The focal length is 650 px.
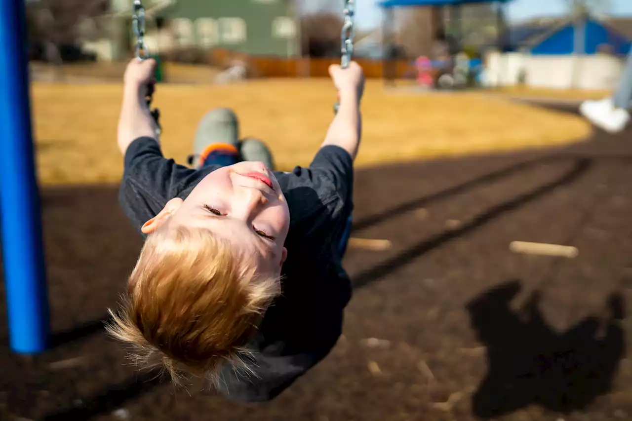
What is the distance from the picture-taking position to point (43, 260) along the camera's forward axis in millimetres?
2713

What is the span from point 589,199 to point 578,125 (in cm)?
549

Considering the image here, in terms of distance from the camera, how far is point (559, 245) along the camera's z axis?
4430 millimetres

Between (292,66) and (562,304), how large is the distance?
23155mm

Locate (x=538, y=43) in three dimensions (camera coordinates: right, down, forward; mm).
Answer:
(8401, -6303, 24391)

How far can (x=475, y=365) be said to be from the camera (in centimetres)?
276

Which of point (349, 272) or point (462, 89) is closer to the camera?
point (349, 272)

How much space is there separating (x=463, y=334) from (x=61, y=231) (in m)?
3.03

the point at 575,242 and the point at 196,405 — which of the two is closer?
the point at 196,405

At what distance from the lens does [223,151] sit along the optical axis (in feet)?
6.60

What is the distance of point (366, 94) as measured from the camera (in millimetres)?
15805

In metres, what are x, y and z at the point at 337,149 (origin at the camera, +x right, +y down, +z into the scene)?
(0.06, -0.16, 1.73)

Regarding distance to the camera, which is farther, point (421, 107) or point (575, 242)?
point (421, 107)

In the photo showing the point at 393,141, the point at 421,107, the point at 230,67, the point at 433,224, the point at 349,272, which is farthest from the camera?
the point at 230,67

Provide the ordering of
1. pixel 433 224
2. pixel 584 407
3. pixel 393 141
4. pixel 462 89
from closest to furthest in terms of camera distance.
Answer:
1. pixel 584 407
2. pixel 433 224
3. pixel 393 141
4. pixel 462 89

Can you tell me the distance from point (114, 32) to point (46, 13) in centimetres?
293

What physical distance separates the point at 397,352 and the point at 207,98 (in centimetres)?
1181

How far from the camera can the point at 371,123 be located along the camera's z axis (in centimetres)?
1078

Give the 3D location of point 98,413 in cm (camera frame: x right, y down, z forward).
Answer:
(-79, 74, 236)

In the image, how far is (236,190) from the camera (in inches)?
52.8

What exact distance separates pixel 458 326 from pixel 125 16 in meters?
27.3

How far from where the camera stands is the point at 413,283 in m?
3.70

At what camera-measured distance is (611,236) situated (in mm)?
4625
